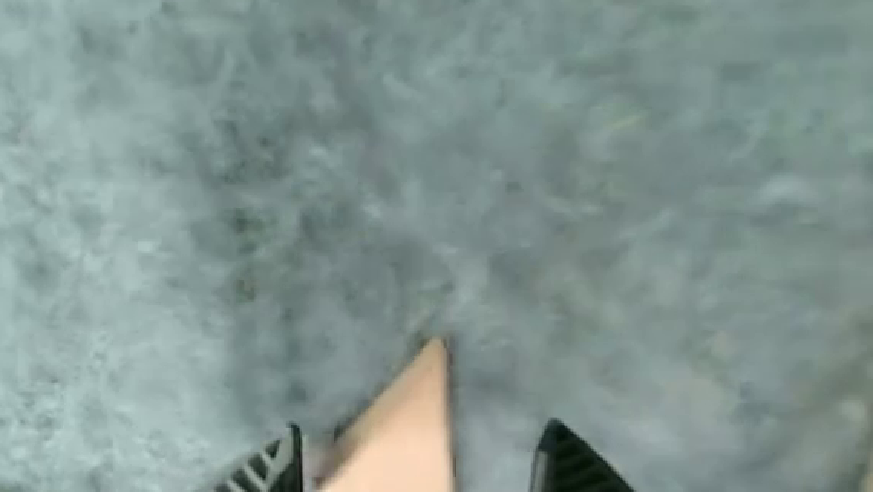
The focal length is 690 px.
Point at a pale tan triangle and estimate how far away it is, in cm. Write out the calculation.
Location: (398, 454)
Edges: (317, 458), (452, 451)
Span in pixels = √((452 − 317)² + (458 − 451)²) = 135 px
True span ≈ 2.9 cm
Depth = focal length × true span / span in pixels = 690 × 2.9 / 135 = 14.8 cm
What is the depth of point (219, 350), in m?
0.137
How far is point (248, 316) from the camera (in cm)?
13.4
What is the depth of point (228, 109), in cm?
11.1
